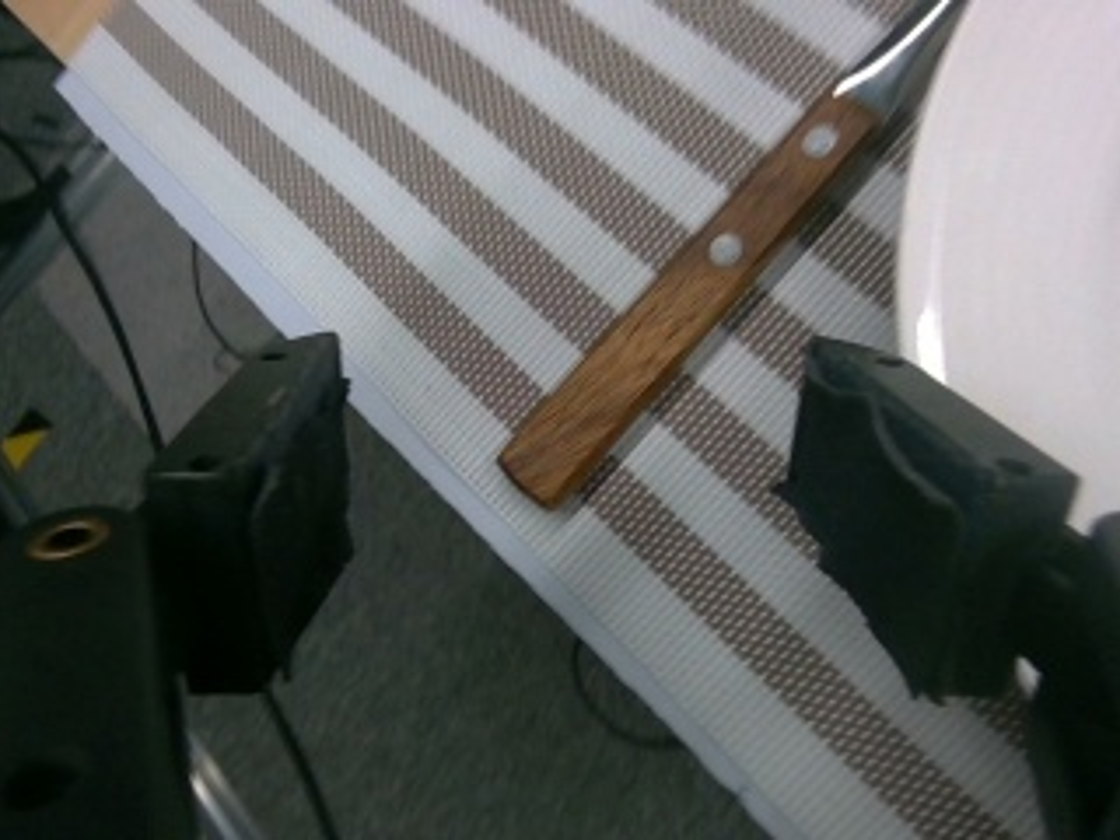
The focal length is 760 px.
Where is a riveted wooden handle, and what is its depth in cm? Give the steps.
Location: (565, 435)
Opposite edges: (523, 484), (865, 109)
Apparent size = √((865 − 523)² + (484 − 109)²) = 508 px
Actual size ≈ 10.2 cm
Distance = focal length × actual size / apparent size = 760 × 10.2 / 508 = 15.3 cm
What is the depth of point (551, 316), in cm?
16.5
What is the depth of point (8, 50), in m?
1.245
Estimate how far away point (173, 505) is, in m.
0.073
